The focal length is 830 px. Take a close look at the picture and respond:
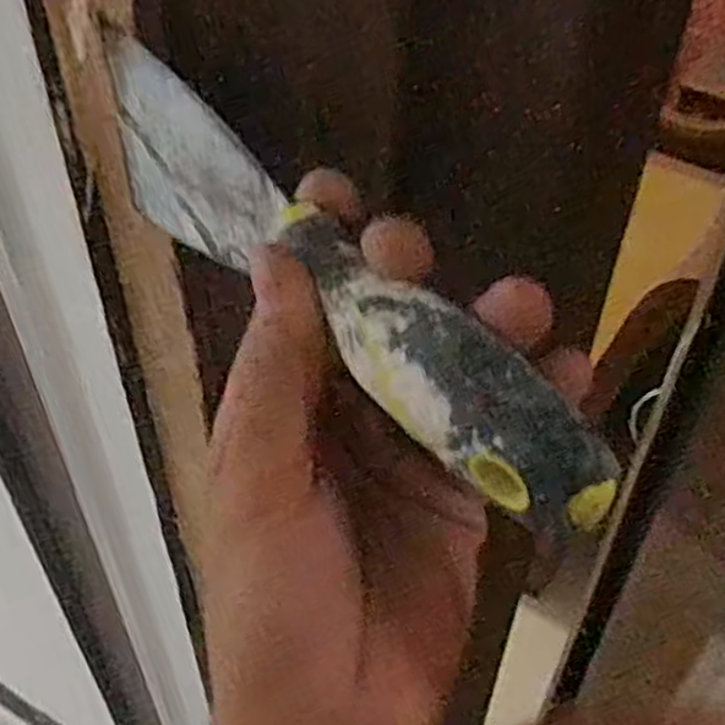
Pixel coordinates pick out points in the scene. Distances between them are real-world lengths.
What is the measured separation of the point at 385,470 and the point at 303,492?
0.02m

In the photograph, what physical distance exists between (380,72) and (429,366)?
106 mm

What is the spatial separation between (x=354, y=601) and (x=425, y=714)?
3.7 centimetres

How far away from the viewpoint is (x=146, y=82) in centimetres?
24.4

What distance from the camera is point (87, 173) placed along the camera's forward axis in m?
0.29

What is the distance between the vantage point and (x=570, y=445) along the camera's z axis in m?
0.15

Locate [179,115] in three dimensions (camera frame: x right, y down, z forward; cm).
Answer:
(-4.8, -6.6, 23.9)

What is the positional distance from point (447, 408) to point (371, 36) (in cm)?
12.0

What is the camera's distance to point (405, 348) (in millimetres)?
176

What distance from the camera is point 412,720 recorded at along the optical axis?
209mm

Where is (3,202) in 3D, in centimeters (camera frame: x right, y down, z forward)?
(-15.8, -6.9, 40.1)

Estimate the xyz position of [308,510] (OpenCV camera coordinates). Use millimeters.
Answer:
(-12, 37, 205)

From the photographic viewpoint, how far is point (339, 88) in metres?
0.24

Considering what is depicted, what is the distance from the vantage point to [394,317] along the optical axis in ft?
0.59

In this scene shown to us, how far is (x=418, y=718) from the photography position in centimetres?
21.0

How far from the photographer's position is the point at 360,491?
209 mm
